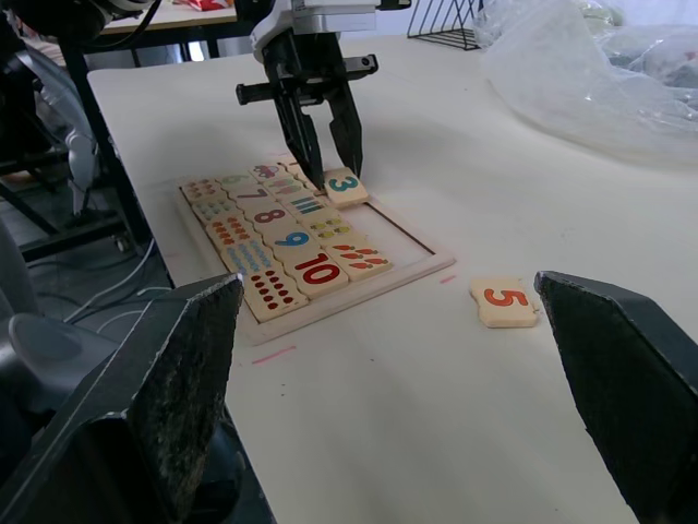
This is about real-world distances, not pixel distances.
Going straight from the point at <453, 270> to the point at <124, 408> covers 8.5 inches.
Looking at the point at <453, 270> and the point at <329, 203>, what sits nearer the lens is the point at <453, 270>.
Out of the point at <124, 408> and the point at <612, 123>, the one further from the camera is the point at <612, 123>.
